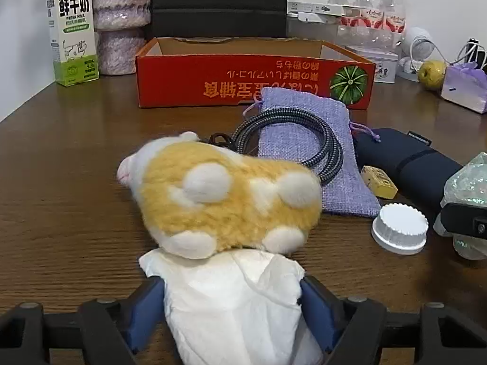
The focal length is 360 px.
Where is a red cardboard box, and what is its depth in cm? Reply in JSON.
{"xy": [178, 71], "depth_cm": 42.9}
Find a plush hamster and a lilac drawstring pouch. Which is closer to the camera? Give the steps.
Plush hamster: pixel (204, 200), depth ≈ 16.6 cm
Lilac drawstring pouch: pixel (294, 142), depth ≈ 27.5 cm
Compare the depths: 16.6 < 27.5
Closer to the camera: plush hamster
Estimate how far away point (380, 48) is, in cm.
70.9
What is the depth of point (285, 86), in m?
0.454
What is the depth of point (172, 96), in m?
0.448
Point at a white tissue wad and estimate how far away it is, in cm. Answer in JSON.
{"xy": [236, 322], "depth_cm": 12.9}
